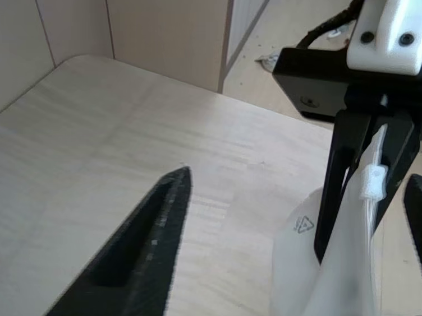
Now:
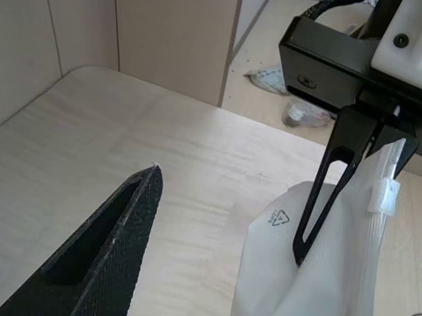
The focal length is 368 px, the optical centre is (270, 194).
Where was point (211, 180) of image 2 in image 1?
[210, 171]
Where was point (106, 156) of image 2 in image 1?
[100, 149]
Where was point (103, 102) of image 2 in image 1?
[97, 92]
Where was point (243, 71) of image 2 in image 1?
[254, 56]
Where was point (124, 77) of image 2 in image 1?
[119, 65]
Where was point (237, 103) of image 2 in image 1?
[248, 91]
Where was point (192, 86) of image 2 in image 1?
[189, 72]
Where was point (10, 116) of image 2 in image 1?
[0, 110]
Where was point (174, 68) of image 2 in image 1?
[170, 53]
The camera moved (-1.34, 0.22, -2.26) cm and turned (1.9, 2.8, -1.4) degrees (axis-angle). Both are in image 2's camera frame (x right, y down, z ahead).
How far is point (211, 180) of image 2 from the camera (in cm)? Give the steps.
In image 1: (210, 171)
Lens distortion: small
Corrected for the turn = (210, 171) rotated by (-1.9, -2.8, 1.4) degrees = (192, 181)
Shift in x = 192 − 211 = -19 px
Pixels from centre = 192 − 270 = -78 px
Depth = (focal length × move right − pixels from centre × move ahead) ÷ shift = (368 × (-1.34) − (-78) × (-2.26)) ÷ (-19) = (-493.12 − 176.28) ÷ (-19) = -669.4 ÷ (-19) = 35.2 cm
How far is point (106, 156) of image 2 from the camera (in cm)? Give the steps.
In image 1: (100, 149)
Lens distortion: small
Corrected for the turn = (100, 149) rotated by (-1.9, -2.8, 1.4) degrees = (79, 156)
Shift in x = 79 − 106 = -27 px
Pixels from centre = 79 − 270 = -191 px
Depth = (focal length × move right − pixels from centre × move ahead) ÷ shift = (368 × (-1.34) − (-191) × (-2.26)) ÷ (-27) = (-493.12 − 431.66) ÷ (-27) = -924.78 ÷ (-27) = 34.3 cm
